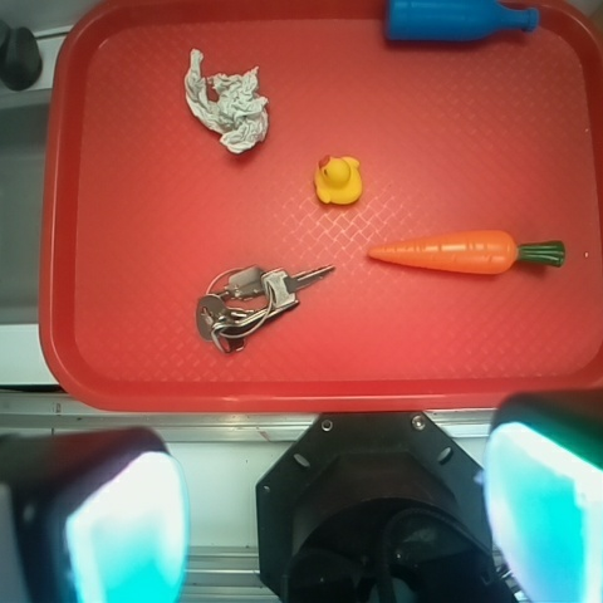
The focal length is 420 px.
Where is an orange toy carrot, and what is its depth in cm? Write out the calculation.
Position in the image: (461, 253)
Edge pixels: (368, 252), (565, 252)
Size in the image = 565 - 368 = 197 px
Real size: about 12.8 cm
Depth = focal length * real size / size in the image = 420 * 12.8 / 197 = 27.3 cm
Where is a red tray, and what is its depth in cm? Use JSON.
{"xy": [461, 353], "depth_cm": 28.3}
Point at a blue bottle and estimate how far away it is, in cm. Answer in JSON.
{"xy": [455, 19], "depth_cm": 27.2}
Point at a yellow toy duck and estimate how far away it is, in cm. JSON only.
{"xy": [339, 181], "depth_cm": 26.5}
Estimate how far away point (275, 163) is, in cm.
28.7
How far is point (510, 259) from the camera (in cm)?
26.8
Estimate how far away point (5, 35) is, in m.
0.26
